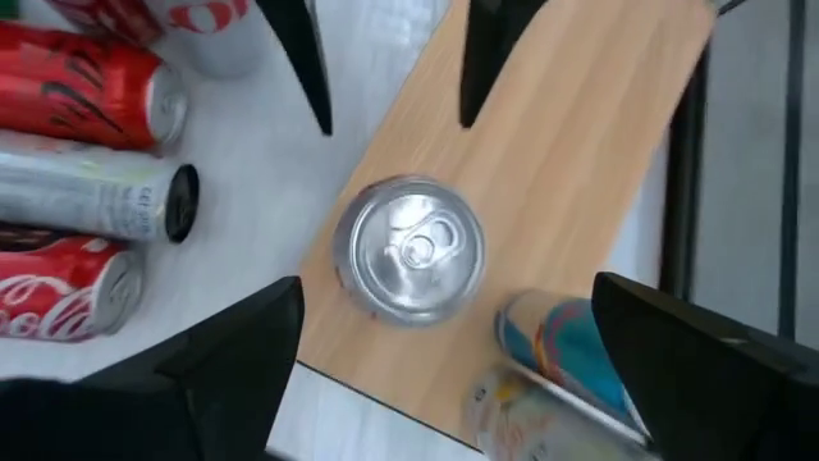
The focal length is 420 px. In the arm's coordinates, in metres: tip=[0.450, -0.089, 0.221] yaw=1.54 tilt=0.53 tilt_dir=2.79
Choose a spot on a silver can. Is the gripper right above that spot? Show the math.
Silver can: pixel (410, 250)
Going straight down, the gripper lands at: (408, 299)
Gap right in the picture ≈ 0.000 m
Gap up in the picture ≈ 0.018 m
Picture right, in the arm's axes = (cos(yaw), sin(yaw)) = (cos(1.54), sin(1.54)) = (0.031, 1.000)
Picture up, in the arm's axes = (-sin(yaw), cos(yaw)) = (-1.000, 0.031)
Move = gap right × picture right + gap up × picture up = 0.000 × (0.031, 1.000) + 0.018 × (-1.000, 0.031) = (-0.018, 0.001) m
Target = tip + move = (0.450, -0.089) + (-0.018, 0.001) = (0.432, -0.088) m
Length of the move = √((-0.018)² + 0.001²) = 0.018 m
Lined up (within 0.02 m)? 0.018 < 0.02, so yes
